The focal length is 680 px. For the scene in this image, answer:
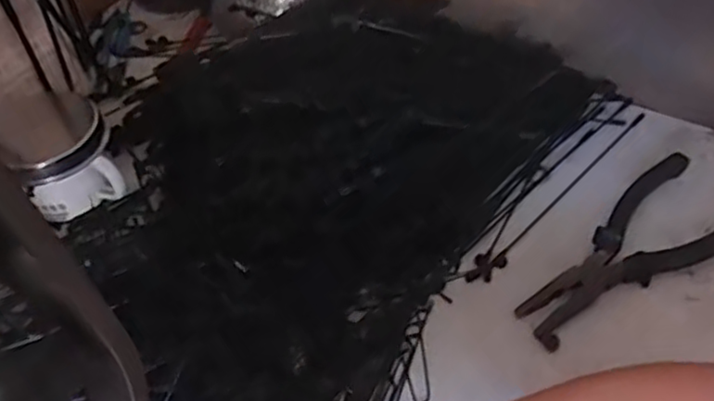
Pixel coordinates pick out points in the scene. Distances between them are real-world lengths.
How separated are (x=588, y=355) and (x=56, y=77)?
16.89 inches

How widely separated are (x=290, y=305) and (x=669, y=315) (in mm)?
235

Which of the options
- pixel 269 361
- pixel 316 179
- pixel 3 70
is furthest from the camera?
pixel 3 70

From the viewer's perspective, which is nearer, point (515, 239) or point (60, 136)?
point (515, 239)

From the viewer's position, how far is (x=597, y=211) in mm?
452

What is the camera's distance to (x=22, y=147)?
1.677 feet

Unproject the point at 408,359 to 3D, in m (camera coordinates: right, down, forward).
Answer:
(0.031, 0.095, 0.401)

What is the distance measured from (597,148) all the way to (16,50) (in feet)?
1.382

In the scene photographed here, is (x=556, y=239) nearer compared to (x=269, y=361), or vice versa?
(x=269, y=361)

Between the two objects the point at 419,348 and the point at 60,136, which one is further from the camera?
the point at 60,136

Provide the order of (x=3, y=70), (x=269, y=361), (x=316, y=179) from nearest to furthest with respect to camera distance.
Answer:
1. (x=269, y=361)
2. (x=316, y=179)
3. (x=3, y=70)

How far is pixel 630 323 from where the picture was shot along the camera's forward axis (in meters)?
0.413

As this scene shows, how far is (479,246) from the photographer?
450 millimetres

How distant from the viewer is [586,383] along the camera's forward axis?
30.1 cm

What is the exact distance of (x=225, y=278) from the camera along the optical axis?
0.415 metres

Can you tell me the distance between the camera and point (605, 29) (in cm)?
51.0

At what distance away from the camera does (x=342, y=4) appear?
536mm

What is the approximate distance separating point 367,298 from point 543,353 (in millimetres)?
112

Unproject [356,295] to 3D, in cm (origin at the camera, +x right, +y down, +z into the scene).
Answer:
(0.0, 6.0, 42.5)

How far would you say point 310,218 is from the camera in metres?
0.426

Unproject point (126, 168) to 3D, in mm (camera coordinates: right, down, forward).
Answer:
(-174, -24, 520)

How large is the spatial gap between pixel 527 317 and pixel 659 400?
5.00 inches

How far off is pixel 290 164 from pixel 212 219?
0.060 metres
